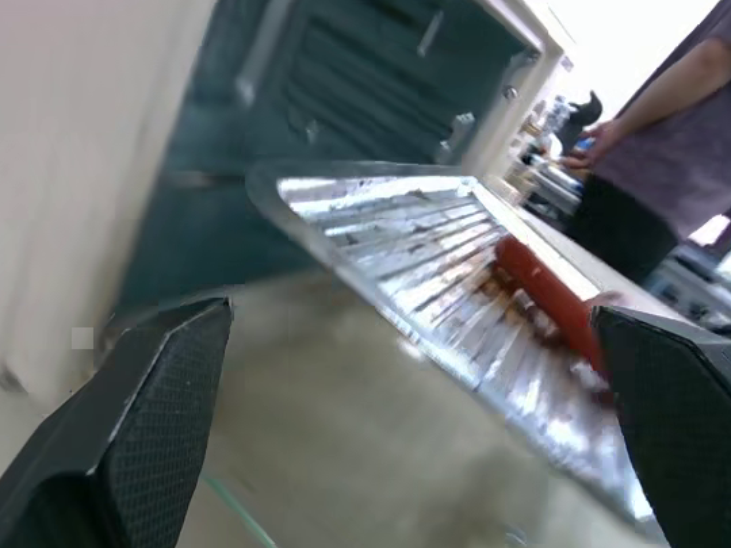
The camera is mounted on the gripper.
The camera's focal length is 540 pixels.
Input: Pick the farther one: pixel (160, 504) or pixel (506, 521).
Output: pixel (506, 521)
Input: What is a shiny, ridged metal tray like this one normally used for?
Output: Cooking or holding food
Input: Please report the distance between the lens and the person at (700, 122). Measure in centimetres.
Output: 96.5 centimetres
Input: How far does pixel (506, 521) sit from the person at (700, 122)? Measure in centimetres.
Output: 98.4 centimetres
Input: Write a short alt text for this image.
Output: A robot gripper near a silver tray holding a red object, with a person standing behind.
Input: distance camera the tray at (389, 222)
Measure in centimetres.
Output: 25.2 centimetres
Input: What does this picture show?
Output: A tilted, blurry view past two black gripper fingers shows a shiny ridged metal tray with a long red object on it, and a person in a purple top standing in the background.
